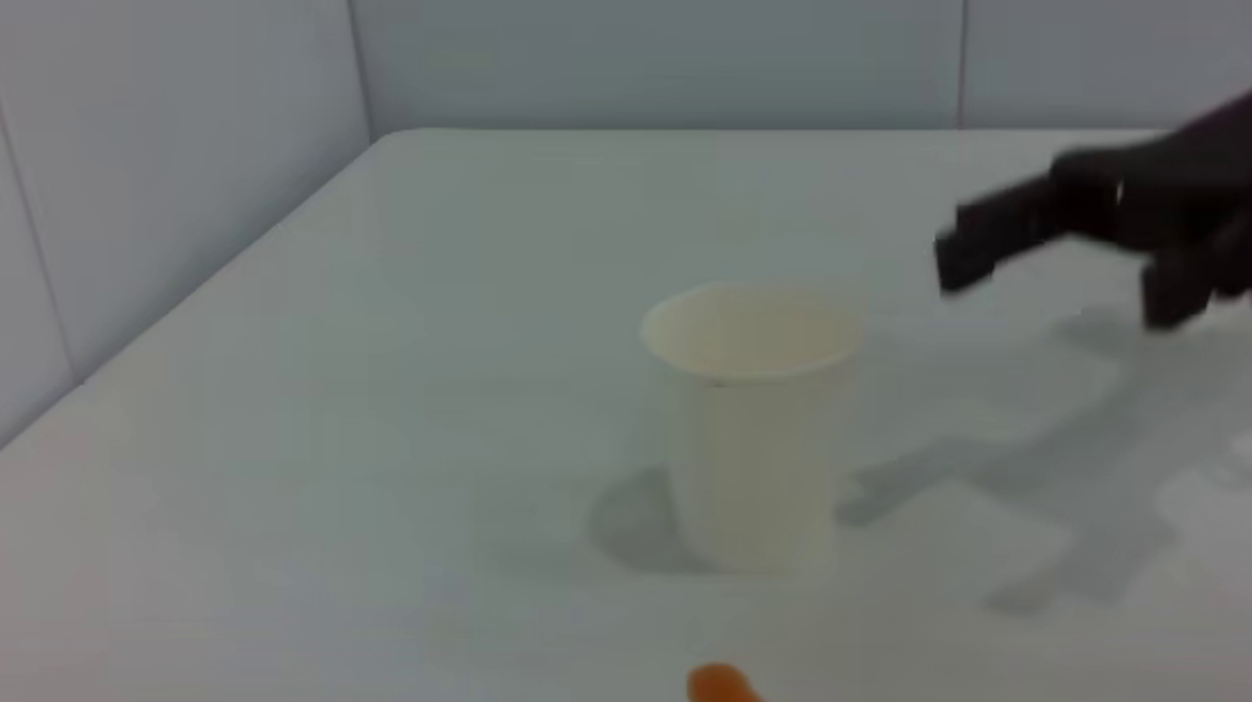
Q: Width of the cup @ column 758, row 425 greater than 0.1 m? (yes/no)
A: no
